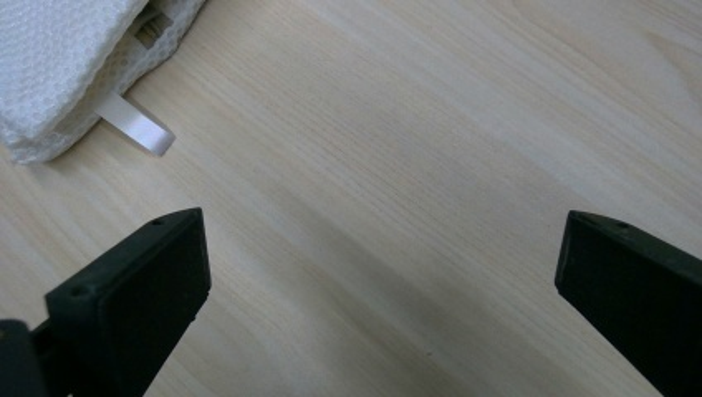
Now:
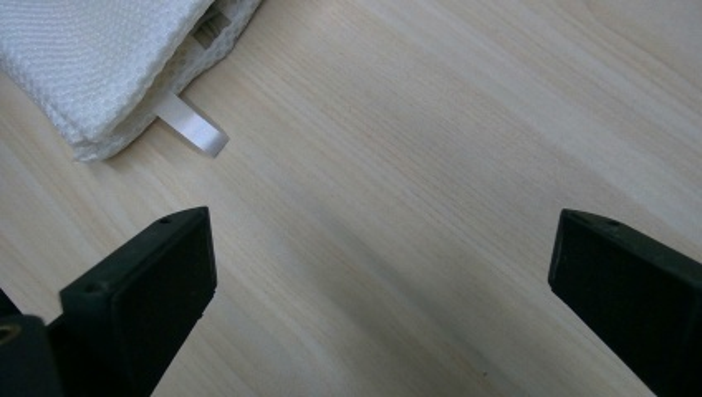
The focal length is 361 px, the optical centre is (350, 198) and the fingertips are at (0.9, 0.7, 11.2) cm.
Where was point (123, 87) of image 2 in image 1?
[62, 85]
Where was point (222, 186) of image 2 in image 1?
[170, 184]
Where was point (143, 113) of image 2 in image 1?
[85, 113]
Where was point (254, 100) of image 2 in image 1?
[199, 98]
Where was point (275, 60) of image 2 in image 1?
[220, 59]
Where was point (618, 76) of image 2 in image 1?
[542, 67]
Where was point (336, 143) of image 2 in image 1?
[281, 138]
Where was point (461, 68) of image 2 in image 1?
[398, 62]
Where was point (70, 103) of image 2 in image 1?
[4, 102]
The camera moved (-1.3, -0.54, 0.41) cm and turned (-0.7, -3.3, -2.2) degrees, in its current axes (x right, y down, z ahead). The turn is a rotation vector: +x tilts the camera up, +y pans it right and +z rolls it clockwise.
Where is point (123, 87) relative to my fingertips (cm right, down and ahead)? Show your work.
In image 1: (62, 85)
Lens distortion: small
Corrected for the turn = (62, 85) rotated by (0.7, 3.3, 2.2) degrees = (98, 75)
Disparity in x = 98 - 123 = -25 px
Pixels from centre = 98 - 350 = -252 px
Depth = (focal length * move right - pixels from centre * move ahead) / disparity = (361 * (-1.3) - (-252) * 0.41) / (-25) = (-469.3 - (-103.32)) / (-25) = -365.98 / (-25) = 14.6 cm
Right of the camera = (x - centre x) * depth / focal length = (123 - 350) * 14.6 / 361 = -9.2 cm
Down from the camera = (y - centre y) * depth / focal length = (87 - 198) * 14.6 / 361 = -4.5 cm
Offset = (right, down, depth) - fingertips = (-9.2, -4.5, 14.6) - (0.9, 0.7, 11.2) = (-10.1, -5.2, 3.4) cm
Would closing now pinch that exact spot? no
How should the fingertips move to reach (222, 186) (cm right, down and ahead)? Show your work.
In image 1: (170, 184)
Lens distortion: small
Corrected for the turn = (170, 184) rotated by (0.7, 3.3, 2.2) degrees = (196, 174)
Disparity in x = 196 - 222 = -26 px
Pixels from centre = 196 - 350 = -154 px
Depth = (focal length * move right - pixels from centre * move ahead) / disparity = (361 * (-1.3) - (-154) * 0.41) / (-26) = (-469.3 - (-63.14)) / (-26) = -406.16 / (-26) = 15.6 cm
Right of the camera = (x - centre x) * depth / focal length = (222 - 350) * 15.6 / 361 = -5.5 cm
Down from the camera = (y - centre y) * depth / focal length = (186 - 198) * 15.6 / 361 = -0.5 cm
Offset = (right, down, depth) - fingertips = (-5.5, -0.5, 15.6) - (0.9, 0.7, 11.2) = (-6.4, -1.2, 4.4) cm
Would closing now pinch that exact spot? no
